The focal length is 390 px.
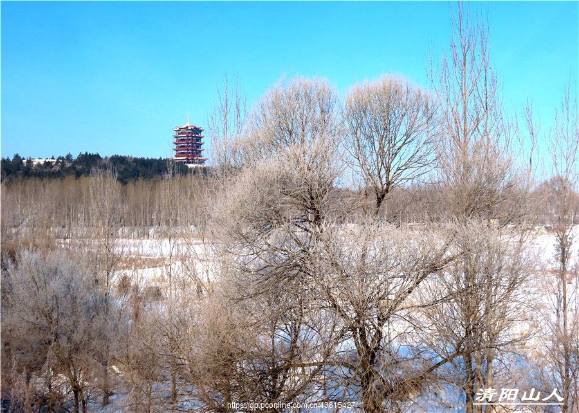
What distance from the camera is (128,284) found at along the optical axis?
16797 millimetres

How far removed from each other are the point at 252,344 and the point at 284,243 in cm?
256

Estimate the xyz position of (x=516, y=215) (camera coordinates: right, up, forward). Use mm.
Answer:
(5316, -219, 9242)

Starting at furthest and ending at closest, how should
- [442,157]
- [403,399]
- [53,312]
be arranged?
[53,312] > [442,157] > [403,399]

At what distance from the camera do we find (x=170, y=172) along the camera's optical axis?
1761cm

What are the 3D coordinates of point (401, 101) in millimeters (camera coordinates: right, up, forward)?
(3070, 2876, 10781)

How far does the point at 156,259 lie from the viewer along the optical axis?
2152 cm

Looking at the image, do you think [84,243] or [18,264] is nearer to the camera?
[18,264]

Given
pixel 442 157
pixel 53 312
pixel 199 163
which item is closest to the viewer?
pixel 442 157

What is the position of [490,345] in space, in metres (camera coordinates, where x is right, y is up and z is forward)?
(4.15, -2.86, 8.13)

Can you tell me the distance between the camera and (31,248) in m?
17.7

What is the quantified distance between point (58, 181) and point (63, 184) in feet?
1.98

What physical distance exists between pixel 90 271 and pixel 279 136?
9929 millimetres

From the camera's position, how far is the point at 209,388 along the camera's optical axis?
9750mm

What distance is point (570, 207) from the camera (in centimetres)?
1138

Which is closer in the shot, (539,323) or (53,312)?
(539,323)

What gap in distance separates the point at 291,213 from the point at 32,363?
1009 cm

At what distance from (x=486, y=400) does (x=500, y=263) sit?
340 centimetres

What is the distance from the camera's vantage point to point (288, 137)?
423 inches

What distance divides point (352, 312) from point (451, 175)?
431cm

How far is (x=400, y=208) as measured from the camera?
33.7ft

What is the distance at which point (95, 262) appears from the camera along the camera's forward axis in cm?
1683

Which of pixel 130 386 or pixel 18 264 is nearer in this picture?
pixel 130 386
